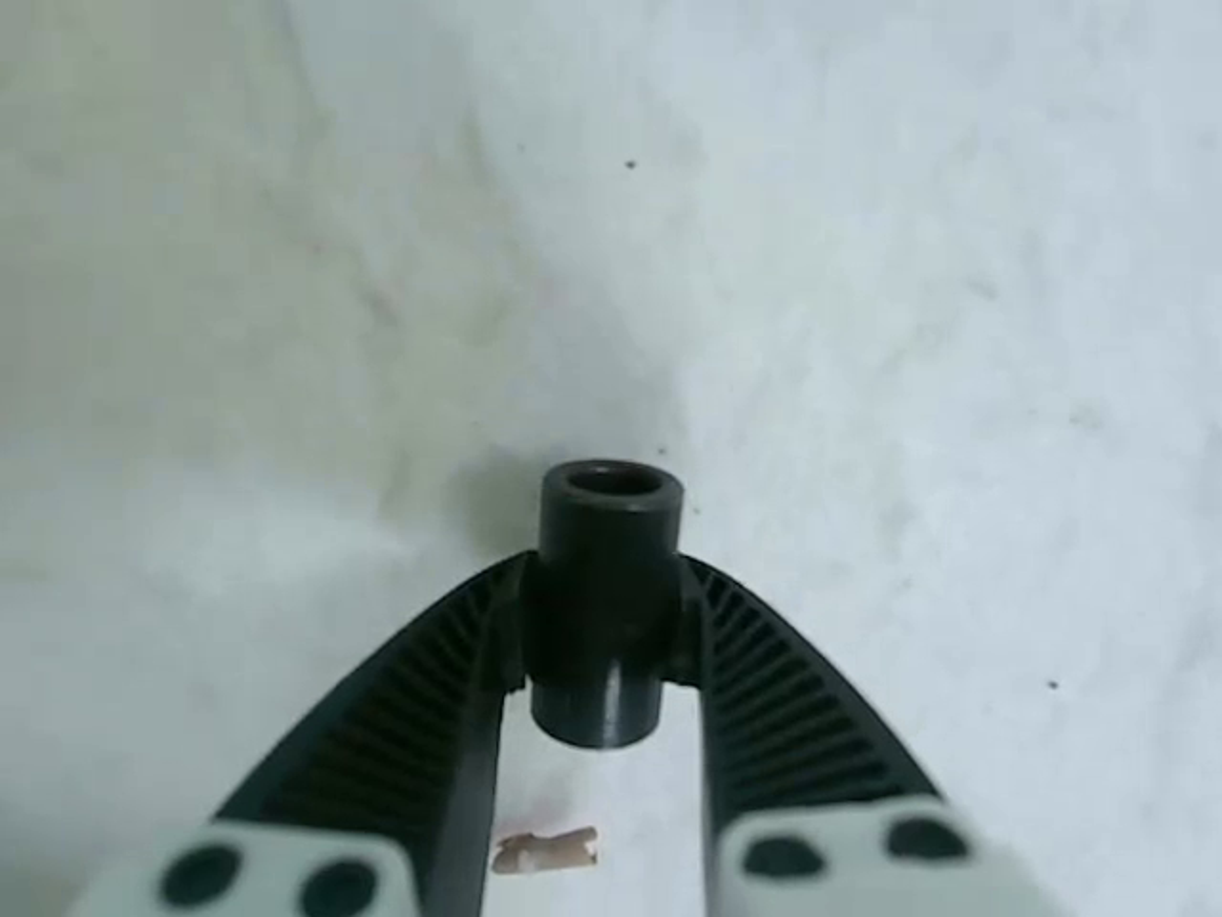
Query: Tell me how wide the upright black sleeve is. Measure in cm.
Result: about 2.4 centimetres
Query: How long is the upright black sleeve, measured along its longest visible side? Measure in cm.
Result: about 3.9 centimetres
